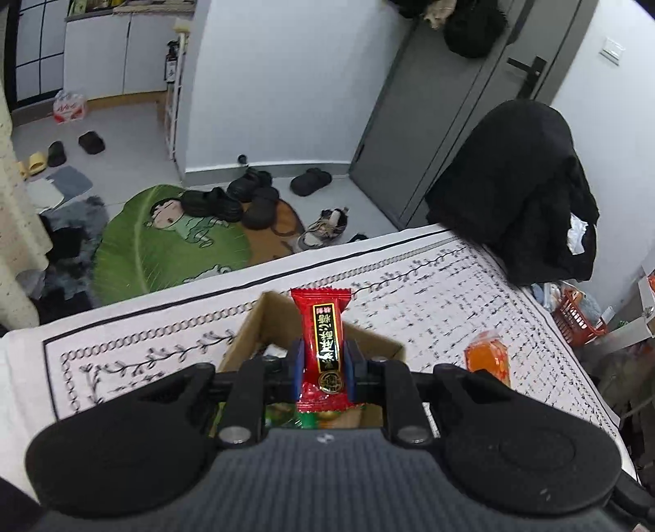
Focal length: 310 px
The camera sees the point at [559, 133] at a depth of 43.2cm.
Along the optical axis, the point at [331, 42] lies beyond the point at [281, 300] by 70.3cm.
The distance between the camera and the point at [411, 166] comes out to 130.4cm.
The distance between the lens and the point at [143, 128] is 141.2cm.
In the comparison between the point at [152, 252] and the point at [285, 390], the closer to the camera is the point at [285, 390].
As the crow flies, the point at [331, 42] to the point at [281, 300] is 120.6cm.
